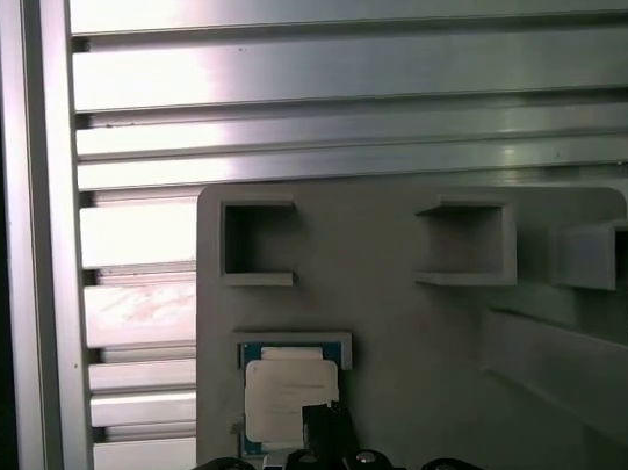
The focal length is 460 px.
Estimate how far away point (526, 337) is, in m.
0.190
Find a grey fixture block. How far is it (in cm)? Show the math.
Location: (600, 257)
Opposite edges: (612, 221), (612, 289)
Span in pixels = 289 - 221 = 68 px
Physical span ≈ 2.9 cm
Depth = focal length × physical span / span in pixels = 460 × 2.9 / 68 = 19.6 cm
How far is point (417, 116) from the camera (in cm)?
23.8
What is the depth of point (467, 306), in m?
0.230
